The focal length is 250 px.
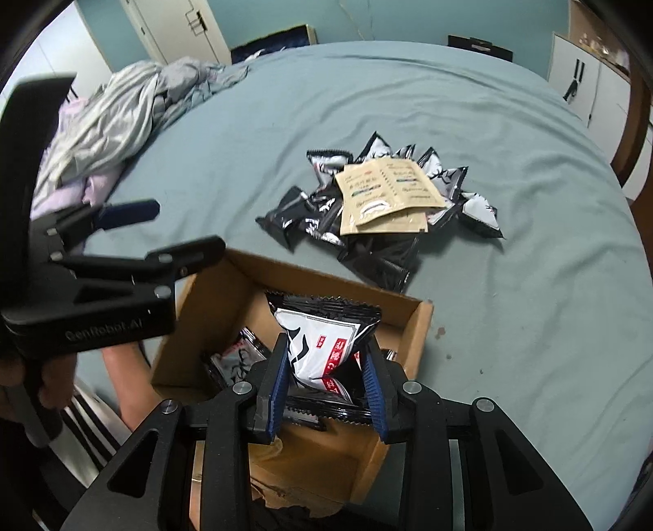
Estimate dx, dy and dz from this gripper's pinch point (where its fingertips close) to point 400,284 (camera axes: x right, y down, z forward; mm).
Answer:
(63, -30, 82)

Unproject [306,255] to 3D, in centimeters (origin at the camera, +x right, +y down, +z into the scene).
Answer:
(-2.0, -2.2, 25.3)

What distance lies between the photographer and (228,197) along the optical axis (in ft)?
1.022

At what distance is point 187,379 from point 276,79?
0.695m

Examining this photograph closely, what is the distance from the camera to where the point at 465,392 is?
168mm

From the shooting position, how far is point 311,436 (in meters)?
0.182

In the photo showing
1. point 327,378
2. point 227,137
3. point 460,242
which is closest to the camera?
point 327,378

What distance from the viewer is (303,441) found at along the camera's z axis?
0.178 m

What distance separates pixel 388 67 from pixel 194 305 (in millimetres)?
629

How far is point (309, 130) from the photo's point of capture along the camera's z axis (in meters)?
0.345

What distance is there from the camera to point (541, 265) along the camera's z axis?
18.9cm

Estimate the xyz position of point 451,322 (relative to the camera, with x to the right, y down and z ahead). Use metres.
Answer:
(0.108, 0.039, 0.195)

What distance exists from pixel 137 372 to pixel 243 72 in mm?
885

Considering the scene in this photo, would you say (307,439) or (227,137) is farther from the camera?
(227,137)

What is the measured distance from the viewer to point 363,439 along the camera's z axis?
173 mm

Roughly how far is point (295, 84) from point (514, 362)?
0.641 metres

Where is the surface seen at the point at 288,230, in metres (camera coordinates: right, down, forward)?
(-0.038, -0.047, 0.248)

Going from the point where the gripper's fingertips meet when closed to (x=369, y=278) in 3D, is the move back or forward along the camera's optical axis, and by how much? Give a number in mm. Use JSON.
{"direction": "forward", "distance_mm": 95}

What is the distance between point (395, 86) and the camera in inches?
14.83

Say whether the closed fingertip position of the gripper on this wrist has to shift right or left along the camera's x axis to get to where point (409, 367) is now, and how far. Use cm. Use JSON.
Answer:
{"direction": "right", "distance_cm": 4.4}

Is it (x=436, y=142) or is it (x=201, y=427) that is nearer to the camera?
(x=201, y=427)

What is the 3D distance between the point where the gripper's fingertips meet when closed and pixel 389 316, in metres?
0.074

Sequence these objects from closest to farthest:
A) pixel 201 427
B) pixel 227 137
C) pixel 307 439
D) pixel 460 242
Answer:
pixel 201 427
pixel 307 439
pixel 460 242
pixel 227 137

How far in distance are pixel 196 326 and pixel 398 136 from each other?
337mm

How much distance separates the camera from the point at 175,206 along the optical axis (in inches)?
13.18

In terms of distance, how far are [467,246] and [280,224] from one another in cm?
18.8

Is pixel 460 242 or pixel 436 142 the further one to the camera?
pixel 436 142
